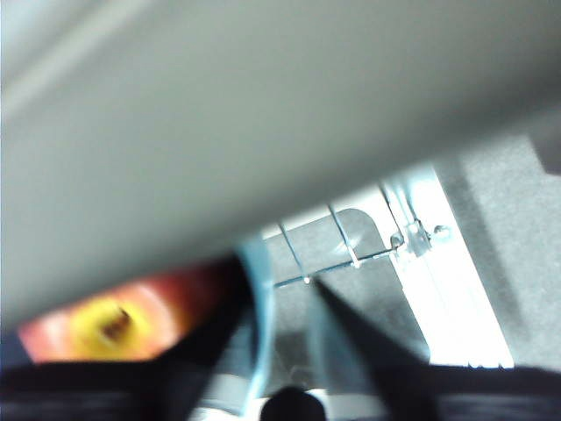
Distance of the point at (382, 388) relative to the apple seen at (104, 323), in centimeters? Straight line: 6.5 centimeters.
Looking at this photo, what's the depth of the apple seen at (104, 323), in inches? About 3.7 inches.
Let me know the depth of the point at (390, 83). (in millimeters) Depth: 81 millimeters.
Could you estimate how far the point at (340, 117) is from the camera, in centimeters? The depth is 10.8 centimeters.
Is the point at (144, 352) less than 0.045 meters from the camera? No.
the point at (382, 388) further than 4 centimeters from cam Yes.
